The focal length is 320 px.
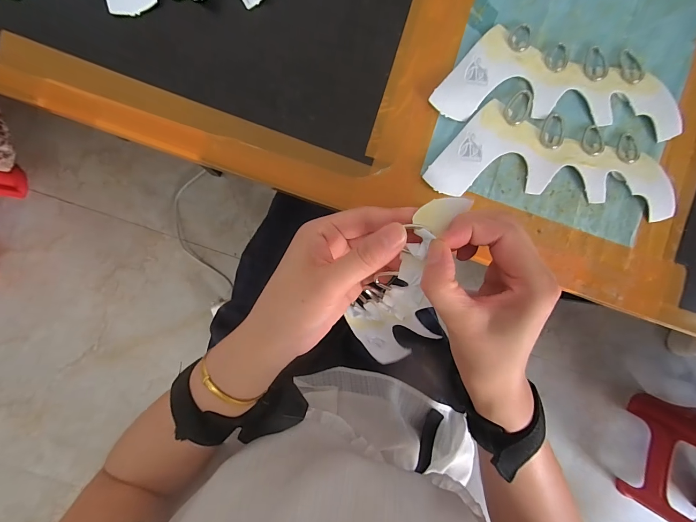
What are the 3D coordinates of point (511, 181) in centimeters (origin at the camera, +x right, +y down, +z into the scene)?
(14.5, -7.0, 28.3)

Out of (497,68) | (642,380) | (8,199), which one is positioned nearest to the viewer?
(497,68)

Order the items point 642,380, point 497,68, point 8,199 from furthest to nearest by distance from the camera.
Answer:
point 642,380 → point 8,199 → point 497,68

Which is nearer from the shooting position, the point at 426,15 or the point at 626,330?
the point at 426,15

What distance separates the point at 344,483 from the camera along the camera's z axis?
0.25m

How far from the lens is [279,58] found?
278 mm

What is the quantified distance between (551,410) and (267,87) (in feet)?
4.29

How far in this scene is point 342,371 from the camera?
0.39 m

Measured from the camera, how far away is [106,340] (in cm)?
96.8

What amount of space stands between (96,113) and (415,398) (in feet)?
1.42

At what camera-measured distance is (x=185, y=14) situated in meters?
0.28

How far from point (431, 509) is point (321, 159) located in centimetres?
30.3

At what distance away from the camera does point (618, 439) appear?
3.470 ft

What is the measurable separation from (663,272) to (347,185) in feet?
0.96

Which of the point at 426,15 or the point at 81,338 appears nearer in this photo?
the point at 426,15

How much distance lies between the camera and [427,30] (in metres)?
0.28

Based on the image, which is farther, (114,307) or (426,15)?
(114,307)

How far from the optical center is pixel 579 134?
0.28 metres

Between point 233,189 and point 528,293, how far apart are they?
92.4cm

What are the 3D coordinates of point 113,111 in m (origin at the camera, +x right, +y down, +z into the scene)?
(-0.190, -0.121, 0.266)

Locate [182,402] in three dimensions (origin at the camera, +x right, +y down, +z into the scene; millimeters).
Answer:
(-124, 107, 242)

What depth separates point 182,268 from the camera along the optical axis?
1.00 m

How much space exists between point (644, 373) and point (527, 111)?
122.9 centimetres
